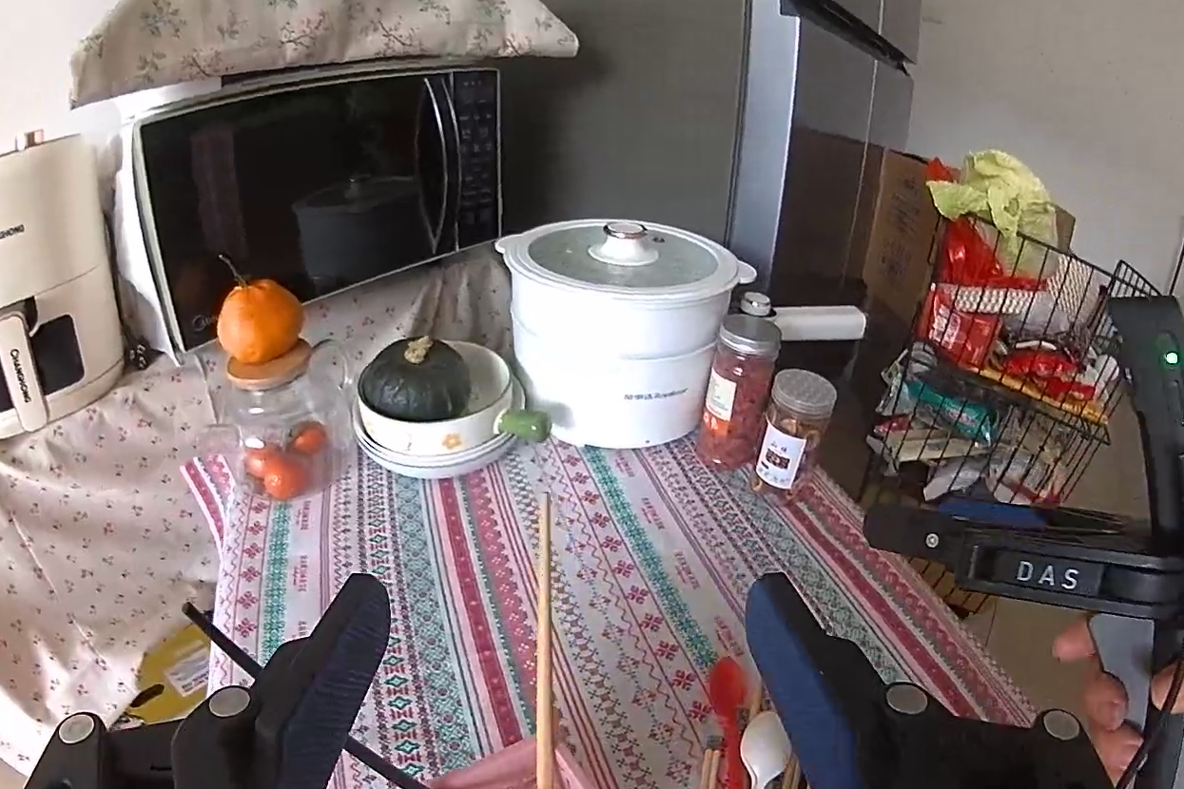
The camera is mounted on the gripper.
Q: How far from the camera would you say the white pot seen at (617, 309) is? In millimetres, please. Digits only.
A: 499
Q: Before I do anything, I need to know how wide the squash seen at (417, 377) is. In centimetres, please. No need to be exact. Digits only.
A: 11
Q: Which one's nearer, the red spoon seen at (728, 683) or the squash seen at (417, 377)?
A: red spoon
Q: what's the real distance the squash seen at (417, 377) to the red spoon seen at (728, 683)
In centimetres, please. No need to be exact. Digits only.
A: 37
